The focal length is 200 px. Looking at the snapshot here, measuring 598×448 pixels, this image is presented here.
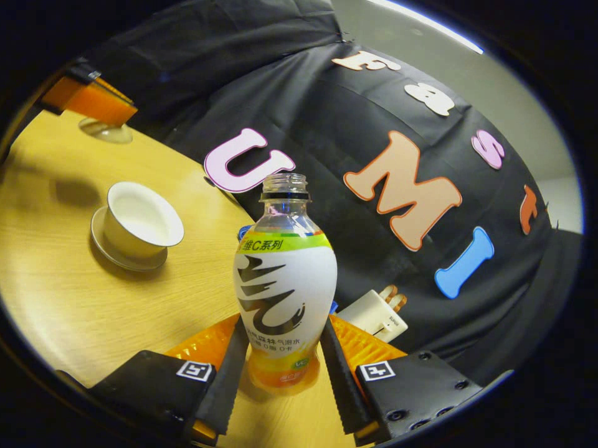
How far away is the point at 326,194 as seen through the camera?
0.52 m

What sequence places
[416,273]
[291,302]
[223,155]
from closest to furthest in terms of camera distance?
[291,302], [416,273], [223,155]

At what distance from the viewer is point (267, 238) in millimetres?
79

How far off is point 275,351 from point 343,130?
0.60 m

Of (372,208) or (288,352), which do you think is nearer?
(288,352)

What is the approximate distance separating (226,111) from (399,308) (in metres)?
0.92

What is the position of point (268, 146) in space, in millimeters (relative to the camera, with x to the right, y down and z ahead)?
(-93, -276, 573)

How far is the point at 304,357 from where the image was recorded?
8.7cm

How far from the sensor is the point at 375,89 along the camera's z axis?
0.49m

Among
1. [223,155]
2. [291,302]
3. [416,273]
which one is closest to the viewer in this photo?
[291,302]

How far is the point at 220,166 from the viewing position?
21.93 inches

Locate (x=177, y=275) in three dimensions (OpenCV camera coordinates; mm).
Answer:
(-150, 72, 204)

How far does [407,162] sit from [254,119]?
1.684ft

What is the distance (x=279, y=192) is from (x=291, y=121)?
593 millimetres

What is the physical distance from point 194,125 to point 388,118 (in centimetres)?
72.5

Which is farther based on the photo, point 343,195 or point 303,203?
point 343,195

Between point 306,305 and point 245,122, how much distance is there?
0.72 meters

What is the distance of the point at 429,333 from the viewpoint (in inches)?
16.36

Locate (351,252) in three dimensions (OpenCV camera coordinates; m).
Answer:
(0.137, 0.085, 0.504)

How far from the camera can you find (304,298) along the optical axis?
7.6 centimetres

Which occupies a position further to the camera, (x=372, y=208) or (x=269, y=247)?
(x=372, y=208)

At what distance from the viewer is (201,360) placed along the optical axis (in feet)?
0.20

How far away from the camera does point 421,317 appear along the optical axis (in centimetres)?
43.3
